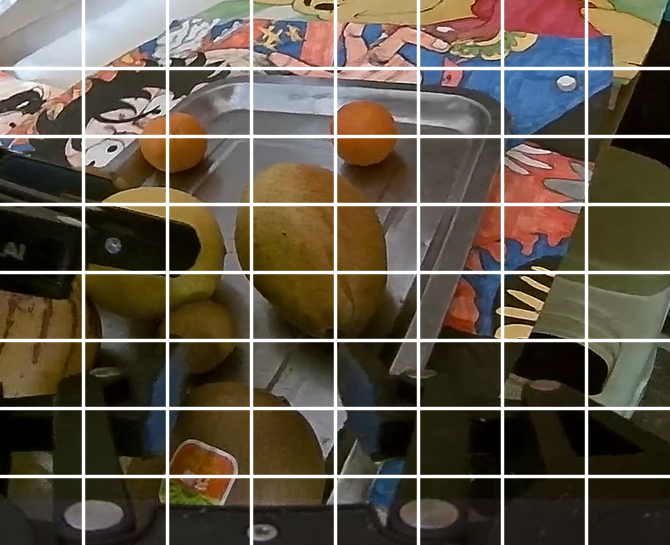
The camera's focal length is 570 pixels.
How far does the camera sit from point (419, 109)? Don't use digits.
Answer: thirty centimetres
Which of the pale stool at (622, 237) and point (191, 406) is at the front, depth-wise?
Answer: point (191, 406)
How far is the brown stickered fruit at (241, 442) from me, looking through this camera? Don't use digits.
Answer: fourteen centimetres
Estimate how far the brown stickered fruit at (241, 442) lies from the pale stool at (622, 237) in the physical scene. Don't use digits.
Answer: fifty-seven centimetres
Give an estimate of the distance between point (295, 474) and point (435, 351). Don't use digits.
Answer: eight centimetres
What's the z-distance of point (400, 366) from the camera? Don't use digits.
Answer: nineteen centimetres
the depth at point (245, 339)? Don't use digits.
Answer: twenty-two centimetres
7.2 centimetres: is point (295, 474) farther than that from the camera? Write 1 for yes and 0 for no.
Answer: 1
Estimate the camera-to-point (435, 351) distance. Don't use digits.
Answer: twenty centimetres
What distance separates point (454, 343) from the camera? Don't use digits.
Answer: twenty-one centimetres
